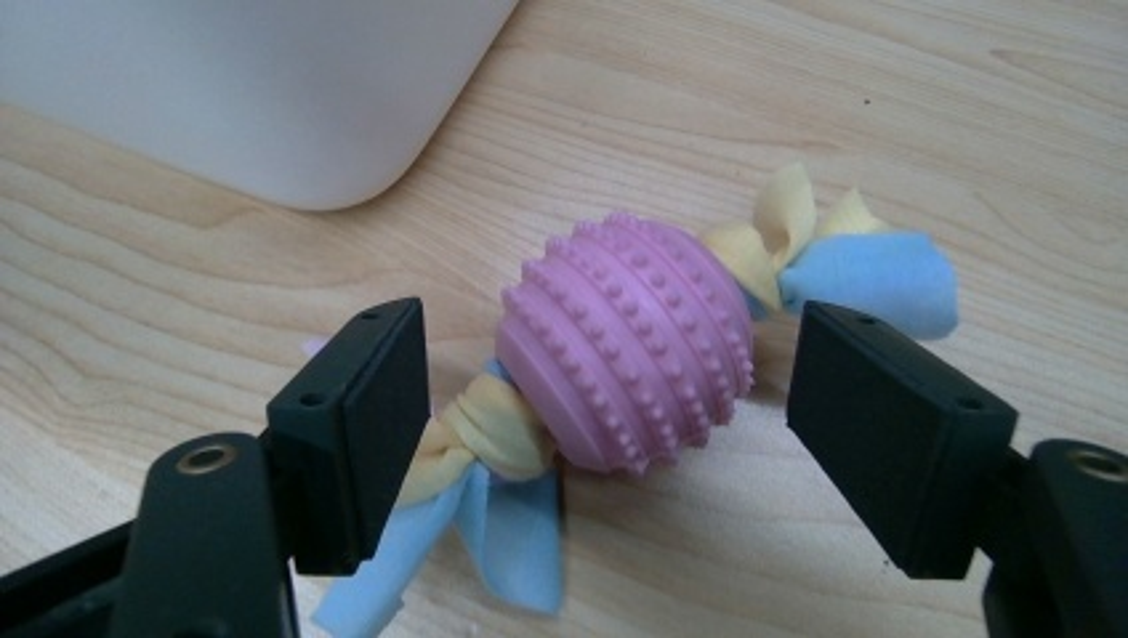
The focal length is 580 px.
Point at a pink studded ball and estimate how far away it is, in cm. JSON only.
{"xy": [623, 330], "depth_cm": 11.0}
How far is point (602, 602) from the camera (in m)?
0.140
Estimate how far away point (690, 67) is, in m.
0.201
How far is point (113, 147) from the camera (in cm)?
19.5
